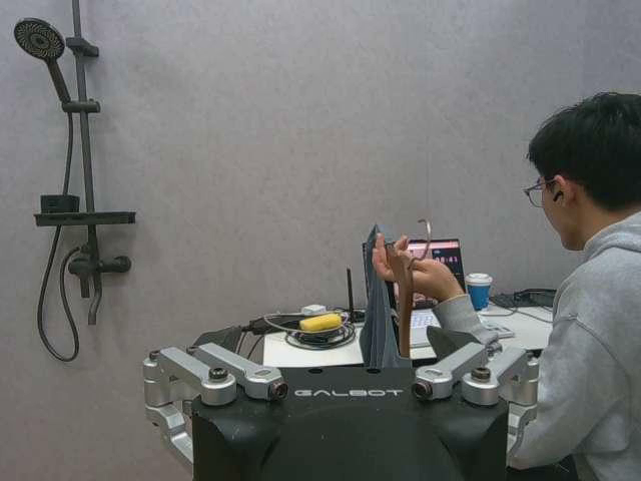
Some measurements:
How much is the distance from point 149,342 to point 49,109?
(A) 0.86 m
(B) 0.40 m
(A) 0.86 m
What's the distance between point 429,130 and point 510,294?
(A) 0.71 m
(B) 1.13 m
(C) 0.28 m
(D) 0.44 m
(A) 0.71 m
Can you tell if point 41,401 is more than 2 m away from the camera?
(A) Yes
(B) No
(B) No
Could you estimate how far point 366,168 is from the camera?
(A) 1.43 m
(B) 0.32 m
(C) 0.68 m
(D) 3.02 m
(A) 1.43 m
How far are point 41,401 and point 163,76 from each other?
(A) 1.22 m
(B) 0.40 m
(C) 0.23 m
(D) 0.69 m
(A) 1.22 m
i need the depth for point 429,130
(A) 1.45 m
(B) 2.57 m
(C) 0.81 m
(A) 1.45 m
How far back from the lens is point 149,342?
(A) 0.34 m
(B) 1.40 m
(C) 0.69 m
(B) 1.40 m
